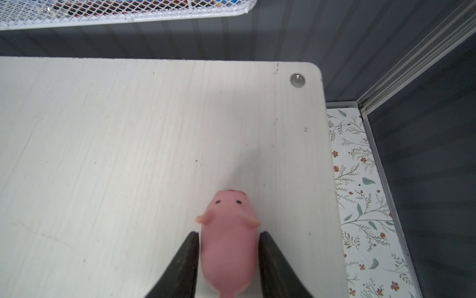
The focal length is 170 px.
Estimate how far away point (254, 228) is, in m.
0.085
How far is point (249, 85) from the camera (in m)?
0.141
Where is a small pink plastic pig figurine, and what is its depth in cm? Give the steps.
Position in the image: (228, 256)
Edge pixels: (200, 247), (257, 240)
Apparent size = √((257 - 200)² + (247 - 240)²) = 57 px
Physical size ≈ 2.8 cm
Distance from the camera = focal length × physical size / apparent size = 170 × 2.8 / 57 = 8.4 cm
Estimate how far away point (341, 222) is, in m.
0.411
